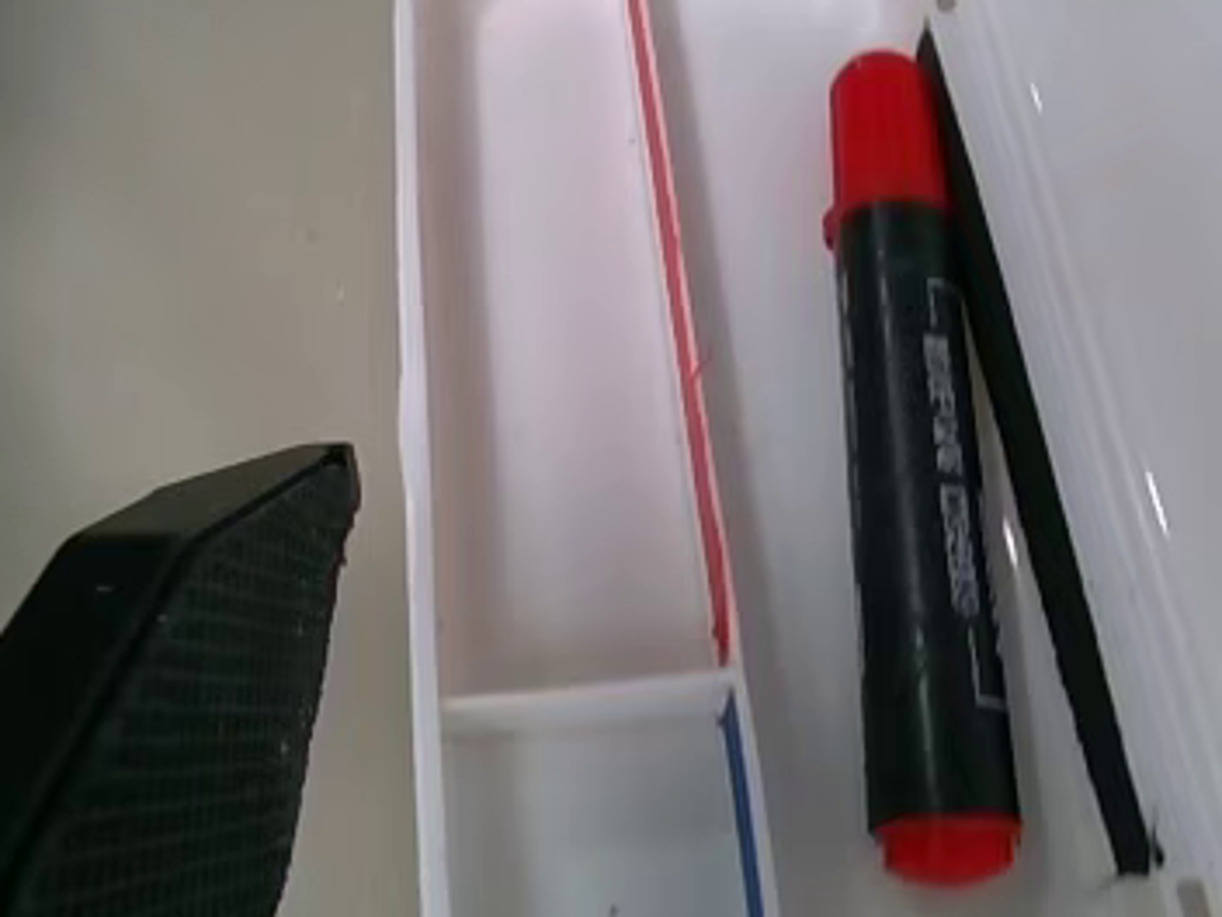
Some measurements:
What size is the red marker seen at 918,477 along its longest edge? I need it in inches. 5.0
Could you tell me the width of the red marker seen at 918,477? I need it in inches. 0.7
